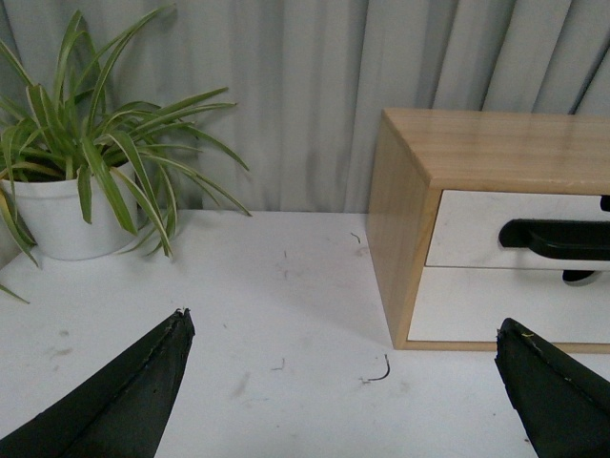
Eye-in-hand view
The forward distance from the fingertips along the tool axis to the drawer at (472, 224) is 22.2 centimeters.
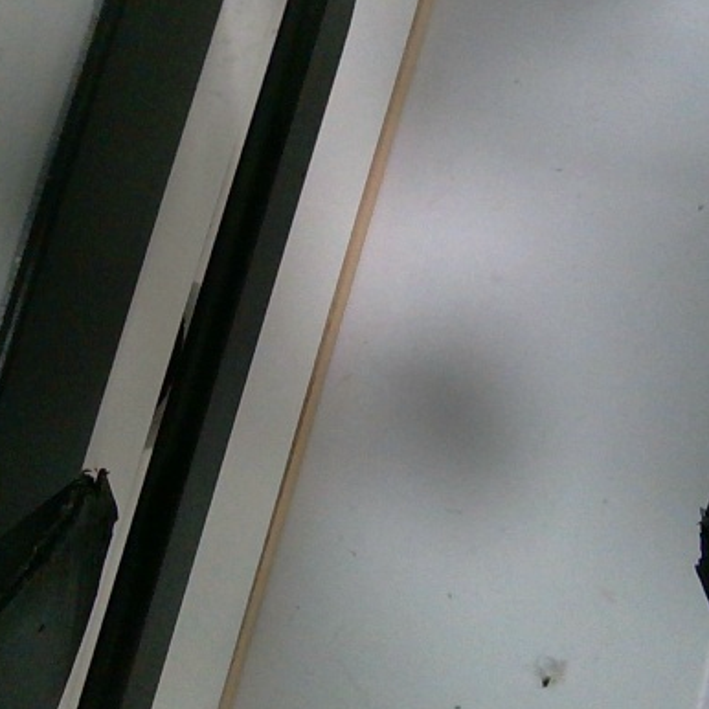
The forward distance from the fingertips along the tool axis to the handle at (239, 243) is 2.8 centimeters.
